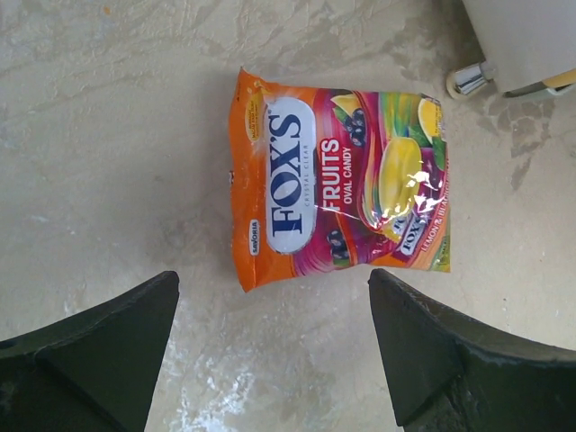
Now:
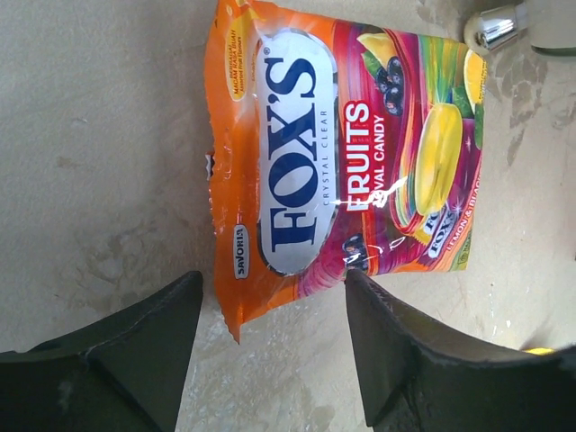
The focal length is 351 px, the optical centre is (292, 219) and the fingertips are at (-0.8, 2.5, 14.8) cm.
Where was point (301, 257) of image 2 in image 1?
[293, 242]
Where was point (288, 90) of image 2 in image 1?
[282, 134]
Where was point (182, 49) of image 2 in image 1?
[225, 114]
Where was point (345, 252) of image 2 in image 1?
[329, 243]
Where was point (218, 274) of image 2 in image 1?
[237, 251]
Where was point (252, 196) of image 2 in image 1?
[262, 200]
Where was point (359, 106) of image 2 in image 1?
[331, 141]
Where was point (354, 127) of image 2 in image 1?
[327, 155]
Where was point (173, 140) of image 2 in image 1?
[217, 166]
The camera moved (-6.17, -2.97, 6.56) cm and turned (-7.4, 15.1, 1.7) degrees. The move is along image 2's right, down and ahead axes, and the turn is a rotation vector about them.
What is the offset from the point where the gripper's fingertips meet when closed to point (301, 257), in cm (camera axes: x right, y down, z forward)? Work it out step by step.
Match in image 1: (293, 242)
Lens distortion: small
Corrected for the turn = (293, 242) rotated by (7.4, -15.1, -1.7) degrees = (198, 198)
Disparity in x = 198 - 301 = -103 px
Pixels from centre = 198 - 292 = -94 px
Depth = (focal length * move right - pixels from centre * move ahead) / disparity = (351 * (-6.17) - (-94) * 6.56) / (-103) = (-2165.67 - (-616.64)) / (-103) = -1549.03 / (-103) = 15.0 cm
Right of the camera = (x - centre x) * depth / focal length = (301 - 292) * 15.0 / 351 = 0.4 cm
Down from the camera = (y - centre y) * depth / focal length = (257 - 219) * 15.0 / 351 = 1.6 cm
From the fingertips = (right, down, depth) - fingertips = (0.4, 1.6, 15.0) - (-0.8, 2.5, 14.8) = (1.2, -0.9, 0.2) cm
Would the fingertips close on that exact spot? maybe
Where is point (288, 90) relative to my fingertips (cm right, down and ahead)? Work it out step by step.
Match in image 1: (282, 134)
Lens distortion: small
Corrected for the turn = (282, 134) rotated by (7.4, -15.1, -1.7) degrees = (180, 81)
Disparity in x = 180 - 288 = -108 px
Pixels from centre = 180 - 292 = -112 px
Depth = (focal length * move right - pixels from centre * move ahead) / disparity = (351 * (-6.17) - (-112) * 6.56) / (-108) = (-2165.67 - (-734.72)) / (-108) = -1430.95 / (-108) = 13.2 cm
Right of the camera = (x - centre x) * depth / focal length = (288 - 292) * 13.2 / 351 = -0.2 cm
Down from the camera = (y - centre y) * depth / focal length = (90 - 219) * 13.2 / 351 = -4.9 cm
From the fingertips = (right, down, depth) - fingertips = (-0.2, -4.9, 13.2) - (-0.8, 2.5, 14.8) = (0.6, -7.4, -1.6) cm
Would the fingertips close on that exact spot? no
